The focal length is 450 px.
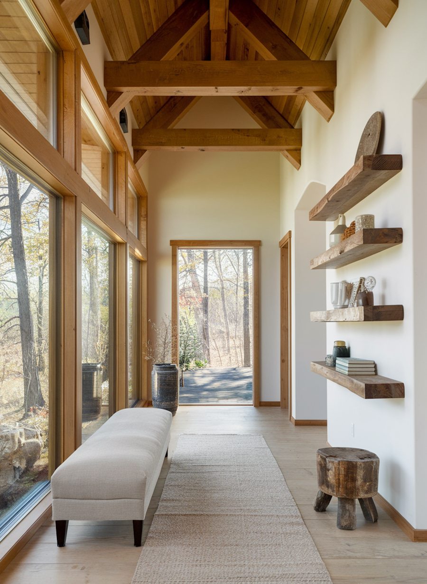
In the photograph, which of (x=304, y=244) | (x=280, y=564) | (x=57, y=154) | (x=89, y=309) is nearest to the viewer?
(x=280, y=564)

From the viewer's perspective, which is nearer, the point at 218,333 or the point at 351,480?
the point at 351,480

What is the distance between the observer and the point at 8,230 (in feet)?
7.27

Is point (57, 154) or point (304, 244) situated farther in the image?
point (304, 244)

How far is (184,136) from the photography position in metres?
5.26

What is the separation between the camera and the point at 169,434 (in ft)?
11.8

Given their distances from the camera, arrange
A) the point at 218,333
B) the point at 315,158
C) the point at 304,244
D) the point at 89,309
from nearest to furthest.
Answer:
the point at 89,309, the point at 315,158, the point at 304,244, the point at 218,333

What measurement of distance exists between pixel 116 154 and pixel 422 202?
3286 millimetres

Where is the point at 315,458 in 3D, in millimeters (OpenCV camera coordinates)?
(885, 1444, 3904)

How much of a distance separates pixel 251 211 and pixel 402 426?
447cm

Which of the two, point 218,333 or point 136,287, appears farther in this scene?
point 218,333

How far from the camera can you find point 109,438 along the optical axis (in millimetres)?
2760

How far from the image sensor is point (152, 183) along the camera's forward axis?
661 centimetres

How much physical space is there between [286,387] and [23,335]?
464 cm

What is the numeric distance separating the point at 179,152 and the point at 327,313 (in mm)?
4090

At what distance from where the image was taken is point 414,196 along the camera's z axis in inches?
96.1

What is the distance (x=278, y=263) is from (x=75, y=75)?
4.16 metres

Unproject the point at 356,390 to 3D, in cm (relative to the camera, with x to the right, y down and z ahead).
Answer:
(86, 59, 270)

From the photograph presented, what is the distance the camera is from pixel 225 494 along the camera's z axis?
310 centimetres

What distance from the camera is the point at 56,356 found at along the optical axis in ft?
9.52

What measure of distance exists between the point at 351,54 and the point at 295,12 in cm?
110

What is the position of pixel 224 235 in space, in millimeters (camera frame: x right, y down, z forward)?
(162, -829, 6539)

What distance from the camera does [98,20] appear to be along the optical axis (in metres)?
3.61
